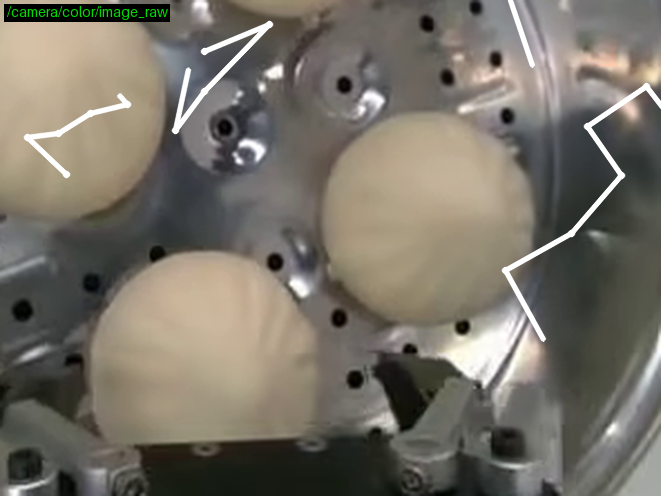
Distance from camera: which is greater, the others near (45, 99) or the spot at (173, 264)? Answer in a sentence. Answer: The spot at (173, 264) is the more distant one.
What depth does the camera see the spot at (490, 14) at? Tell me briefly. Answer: About 29.5 cm from the camera.
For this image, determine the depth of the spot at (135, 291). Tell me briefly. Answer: Close to 24.2 cm.
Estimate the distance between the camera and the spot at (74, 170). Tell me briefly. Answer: Somewhere near 20.4 cm.
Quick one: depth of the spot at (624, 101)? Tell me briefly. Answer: 27.4 cm from the camera.
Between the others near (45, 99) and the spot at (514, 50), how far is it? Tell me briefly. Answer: ~18.4 cm
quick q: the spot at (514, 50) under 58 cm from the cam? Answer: yes
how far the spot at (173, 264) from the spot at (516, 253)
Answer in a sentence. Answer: They're about 11.1 cm apart.
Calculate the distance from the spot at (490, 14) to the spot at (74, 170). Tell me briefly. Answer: Approximately 17.6 cm.
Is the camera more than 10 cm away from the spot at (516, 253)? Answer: yes
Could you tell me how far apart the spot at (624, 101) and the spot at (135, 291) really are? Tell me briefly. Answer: Straight line: 18.1 cm.
